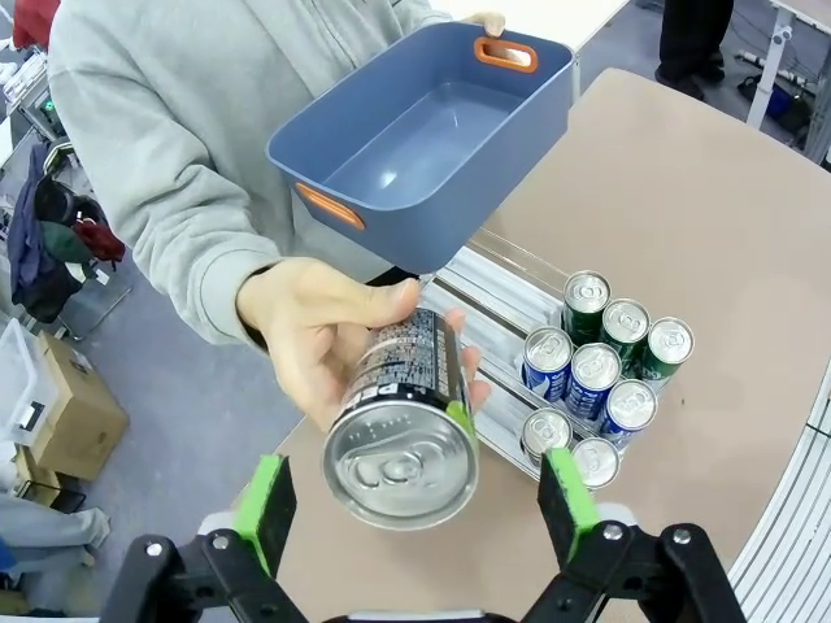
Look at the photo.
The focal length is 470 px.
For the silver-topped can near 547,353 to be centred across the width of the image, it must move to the left.
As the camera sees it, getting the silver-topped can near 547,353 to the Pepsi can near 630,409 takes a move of 0.074 metres right, 0.053 metres down and 0.051 metres back.
